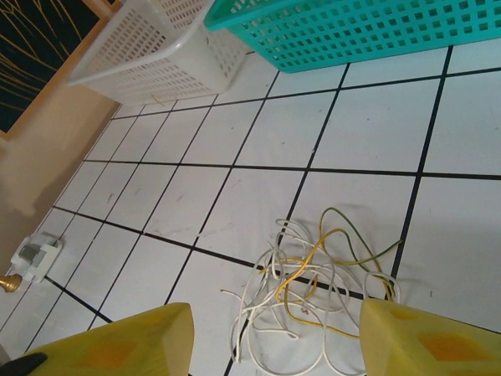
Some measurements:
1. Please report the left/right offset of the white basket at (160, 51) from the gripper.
left by 12.6 cm
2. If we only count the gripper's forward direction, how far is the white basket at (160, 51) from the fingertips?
34.3 cm
